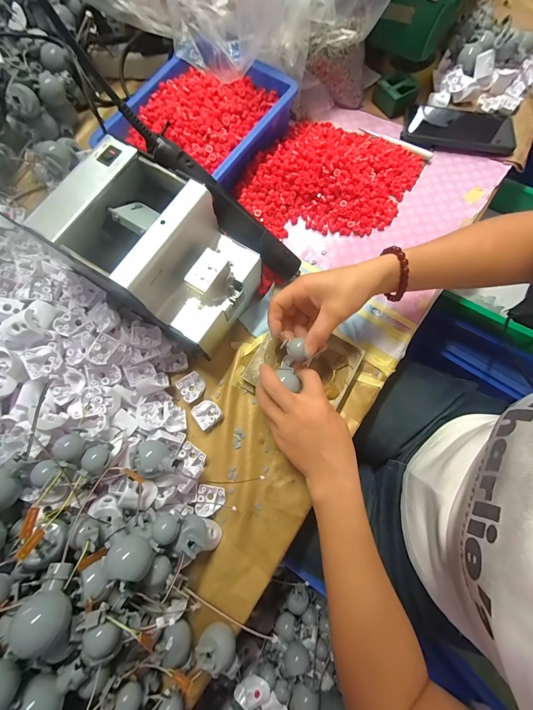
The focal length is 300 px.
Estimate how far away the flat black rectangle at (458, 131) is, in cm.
45.1
